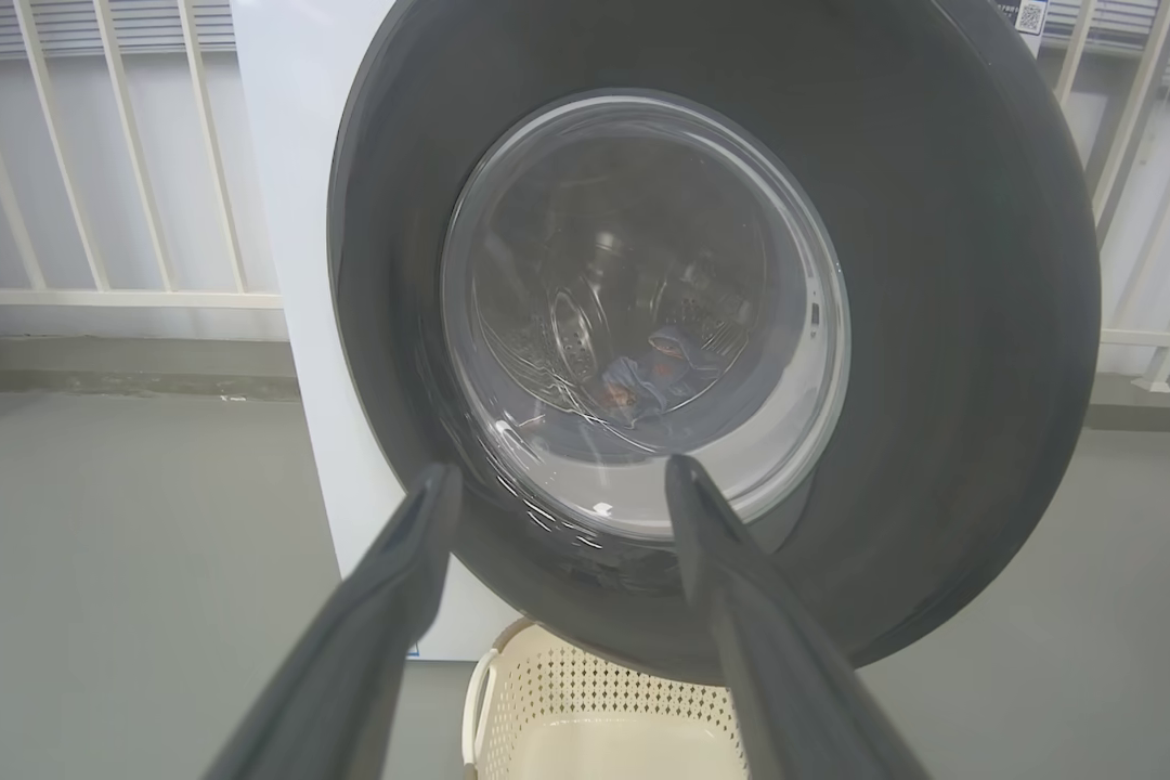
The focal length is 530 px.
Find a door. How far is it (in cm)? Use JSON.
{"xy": [966, 325], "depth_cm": 24.4}
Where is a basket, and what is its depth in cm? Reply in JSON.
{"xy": [577, 704], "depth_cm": 62.2}
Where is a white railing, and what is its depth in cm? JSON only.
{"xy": [47, 293], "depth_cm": 138.3}
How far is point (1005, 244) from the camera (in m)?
0.222
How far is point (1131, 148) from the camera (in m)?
1.288
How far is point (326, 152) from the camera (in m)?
0.409
